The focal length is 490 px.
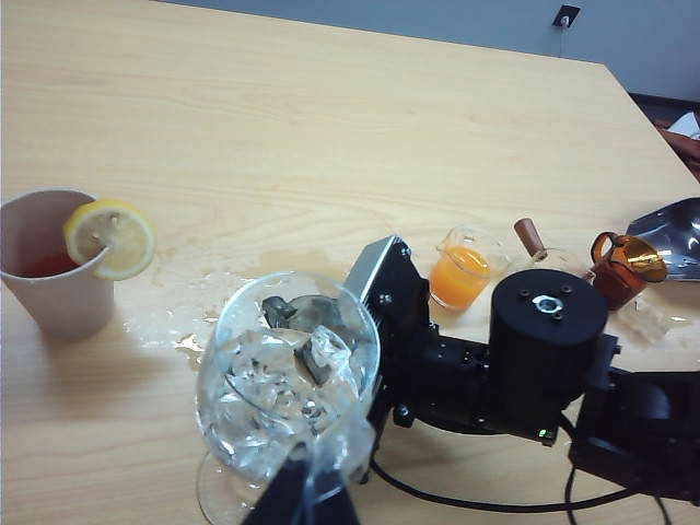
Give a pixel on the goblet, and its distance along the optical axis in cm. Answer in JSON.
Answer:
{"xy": [290, 373], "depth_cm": 19.7}

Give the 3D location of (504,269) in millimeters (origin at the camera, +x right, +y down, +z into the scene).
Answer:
(152, 6, 521)

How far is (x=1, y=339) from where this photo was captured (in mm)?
353

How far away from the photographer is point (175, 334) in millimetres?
389

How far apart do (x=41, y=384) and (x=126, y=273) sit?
0.340 feet

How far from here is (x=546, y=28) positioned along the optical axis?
6.802ft

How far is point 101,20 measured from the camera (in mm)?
603

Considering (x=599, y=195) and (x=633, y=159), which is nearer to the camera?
(x=599, y=195)

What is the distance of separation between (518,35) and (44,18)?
192.7 centimetres

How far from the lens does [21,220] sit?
0.326 metres

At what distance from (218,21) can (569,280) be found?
1.953 ft

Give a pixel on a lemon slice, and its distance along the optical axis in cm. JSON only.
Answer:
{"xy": [111, 240], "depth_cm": 31.4}

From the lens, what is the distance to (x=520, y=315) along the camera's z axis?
263mm

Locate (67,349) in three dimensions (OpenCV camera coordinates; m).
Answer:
(-0.211, 0.062, 0.361)

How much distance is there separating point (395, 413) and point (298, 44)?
543 mm

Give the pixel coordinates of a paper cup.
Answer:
(55, 275)

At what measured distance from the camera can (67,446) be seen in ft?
1.062

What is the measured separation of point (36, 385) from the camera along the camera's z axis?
0.341 meters

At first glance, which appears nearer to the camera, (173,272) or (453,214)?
(173,272)

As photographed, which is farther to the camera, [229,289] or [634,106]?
[634,106]
